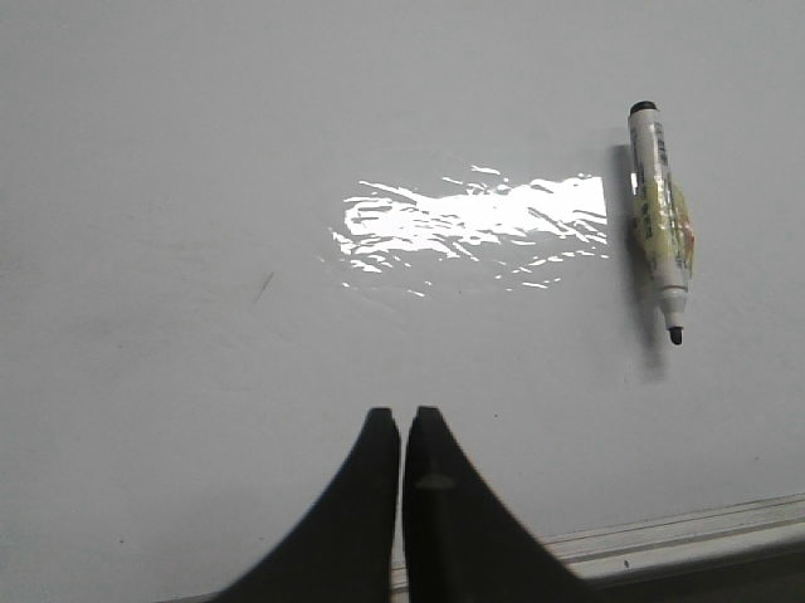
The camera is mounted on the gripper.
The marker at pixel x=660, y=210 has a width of 3 centimetres.
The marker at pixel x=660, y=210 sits 30 centimetres from the camera.
